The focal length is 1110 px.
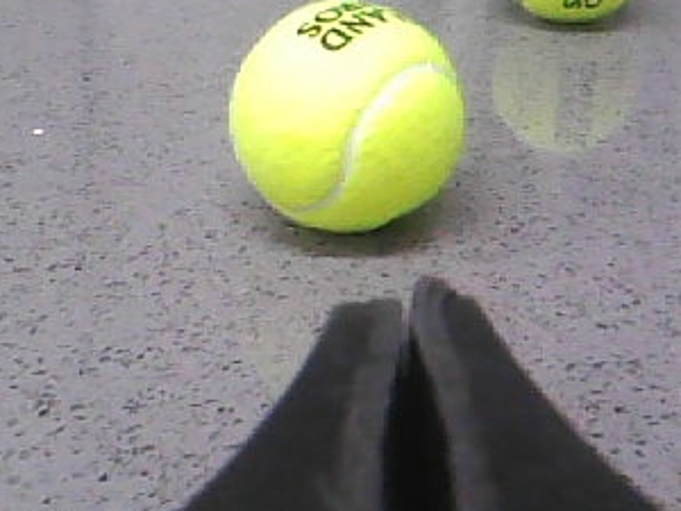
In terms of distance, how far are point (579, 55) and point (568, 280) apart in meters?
0.19

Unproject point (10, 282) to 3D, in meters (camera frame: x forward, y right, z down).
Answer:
(0.314, -0.090, 0.007)

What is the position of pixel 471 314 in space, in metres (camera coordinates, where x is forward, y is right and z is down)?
(0.115, 0.013, 0.006)

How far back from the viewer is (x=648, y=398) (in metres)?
0.26

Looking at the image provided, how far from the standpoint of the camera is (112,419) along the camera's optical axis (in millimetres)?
260

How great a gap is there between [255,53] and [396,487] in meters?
0.22

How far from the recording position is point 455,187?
0.36 meters

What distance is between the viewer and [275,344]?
11.17 inches

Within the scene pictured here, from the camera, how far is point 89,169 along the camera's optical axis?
0.38 m

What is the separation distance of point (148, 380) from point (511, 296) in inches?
3.80

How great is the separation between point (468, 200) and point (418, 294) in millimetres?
230

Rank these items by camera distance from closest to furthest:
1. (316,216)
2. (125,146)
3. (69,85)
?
(316,216) → (125,146) → (69,85)

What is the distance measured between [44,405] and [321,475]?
19.4 cm

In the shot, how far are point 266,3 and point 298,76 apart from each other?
257 millimetres

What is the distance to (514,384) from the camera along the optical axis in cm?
9.8

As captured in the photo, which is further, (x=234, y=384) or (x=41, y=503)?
(x=234, y=384)

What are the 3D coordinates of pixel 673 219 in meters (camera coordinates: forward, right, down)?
(0.335, 0.101, -0.011)

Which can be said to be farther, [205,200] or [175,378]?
[205,200]

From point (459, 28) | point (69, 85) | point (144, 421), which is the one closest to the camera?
point (144, 421)

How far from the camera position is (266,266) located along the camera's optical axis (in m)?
0.32

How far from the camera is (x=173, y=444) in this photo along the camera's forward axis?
0.829 feet

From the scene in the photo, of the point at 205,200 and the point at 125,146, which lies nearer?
the point at 205,200

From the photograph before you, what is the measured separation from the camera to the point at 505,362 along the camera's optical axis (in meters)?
0.10
